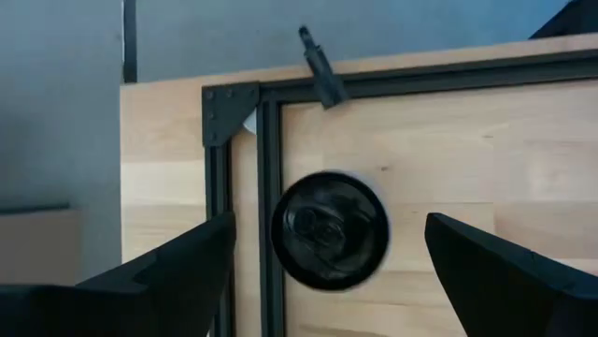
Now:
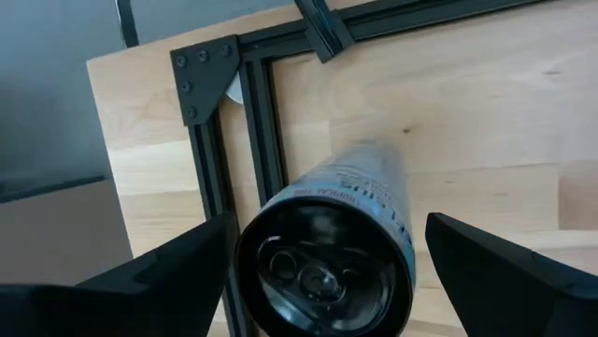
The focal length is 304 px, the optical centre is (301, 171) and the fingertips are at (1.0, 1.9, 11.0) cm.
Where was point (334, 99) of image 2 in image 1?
[329, 139]
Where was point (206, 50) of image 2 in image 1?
[233, 89]
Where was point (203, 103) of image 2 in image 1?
[222, 129]
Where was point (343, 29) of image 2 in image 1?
[342, 88]
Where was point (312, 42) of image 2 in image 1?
[318, 94]
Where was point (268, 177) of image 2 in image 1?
[269, 197]
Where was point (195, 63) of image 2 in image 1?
[222, 97]
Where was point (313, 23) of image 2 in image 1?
[321, 81]
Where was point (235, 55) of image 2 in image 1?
[256, 96]
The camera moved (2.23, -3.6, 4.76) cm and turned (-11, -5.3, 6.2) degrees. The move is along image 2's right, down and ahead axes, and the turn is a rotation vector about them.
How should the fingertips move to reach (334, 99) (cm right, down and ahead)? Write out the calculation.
In image 1: (329, 139)
Lens distortion: small
Without the rotation = (329, 139) rotated by (11, 5.3, -6.2) degrees = (352, 73)
Disparity in y = 73 - 99 = -26 px
Pixels from centre = 73 - 171 = -98 px
Depth = (focal length × move down - pixels from centre × move ahead) / disparity = (304 × (-3.6) - (-98) × 4.76) / (-26) = (-1094.4 - (-466.48)) / (-26) = -627.92 / (-26) = 24.2 cm
Right of the camera = (x - centre x) × depth / focal length = (334 - 301) × 24.2 / 304 = 2.6 cm
Down from the camera = (y - centre y) × depth / focal length = (99 - 171) × 24.2 / 304 = -5.7 cm
Offset = (right, down, depth) - fingertips = (2.6, -5.7, 24.2) - (1.0, 1.9, 11.0) = (1.6, -7.6, 13.2) cm
Between the fingers? no
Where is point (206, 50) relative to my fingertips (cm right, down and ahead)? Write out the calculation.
In image 1: (233, 89)
Lens distortion: small
Without the rotation = (233, 89) rotated by (11, 5.3, -6.2) degrees = (246, 31)
Disparity in x = 246 - 206 = 40 px
Pixels from centre = 246 - 301 = -55 px
Depth = (focal length × move right - pixels from centre × move ahead) / disparity = (304 × 2.23 - (-55) × 4.76) / 40 = (677.92 - (-261.8)) / 40 = 939.72 / 40 = 23.5 cm
Right of the camera ≈ -7.4 cm
Down from the camera ≈ -9.5 cm
Offset = (right, down, depth) - fingertips = (-7.4, -9.5, 23.5) - (1.0, 1.9, 11.0) = (-8.4, -11.4, 12.5) cm
Between the fingers? no
